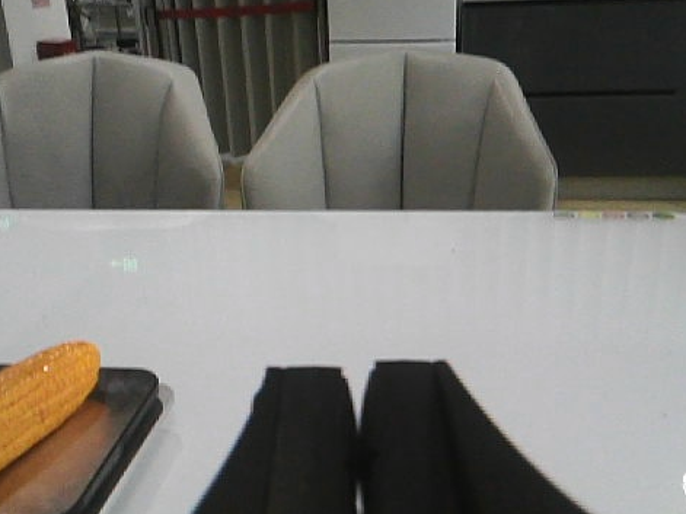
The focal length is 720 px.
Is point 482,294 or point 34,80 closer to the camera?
point 482,294

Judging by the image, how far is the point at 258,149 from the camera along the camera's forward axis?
1.143m

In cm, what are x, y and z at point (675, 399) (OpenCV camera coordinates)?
(22.7, 9.7, 50.1)

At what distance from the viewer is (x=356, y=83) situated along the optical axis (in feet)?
3.924

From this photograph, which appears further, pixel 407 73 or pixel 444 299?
pixel 407 73

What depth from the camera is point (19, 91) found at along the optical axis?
1.215 m

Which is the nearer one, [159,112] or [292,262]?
[292,262]

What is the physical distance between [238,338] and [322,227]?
281mm

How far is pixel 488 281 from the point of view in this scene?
0.692 metres

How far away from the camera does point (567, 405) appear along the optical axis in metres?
0.499

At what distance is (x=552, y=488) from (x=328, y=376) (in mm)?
44

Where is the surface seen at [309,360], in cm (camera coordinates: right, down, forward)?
(-2.6, 8.0, 56.2)

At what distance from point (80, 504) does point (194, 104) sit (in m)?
0.905

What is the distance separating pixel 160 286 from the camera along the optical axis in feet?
2.317

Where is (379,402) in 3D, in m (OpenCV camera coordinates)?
(0.006, 0.023, 0.113)

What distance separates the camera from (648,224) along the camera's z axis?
831 mm

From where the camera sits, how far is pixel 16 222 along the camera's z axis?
902 mm

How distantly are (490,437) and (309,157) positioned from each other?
1099 mm

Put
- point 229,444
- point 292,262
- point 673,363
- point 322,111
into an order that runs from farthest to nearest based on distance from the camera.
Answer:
point 322,111 > point 292,262 > point 673,363 > point 229,444

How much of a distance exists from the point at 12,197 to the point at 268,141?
457mm

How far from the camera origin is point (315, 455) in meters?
0.097

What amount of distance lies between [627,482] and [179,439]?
27.2 cm

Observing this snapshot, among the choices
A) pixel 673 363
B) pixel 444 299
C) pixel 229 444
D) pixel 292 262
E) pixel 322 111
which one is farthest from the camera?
pixel 322 111
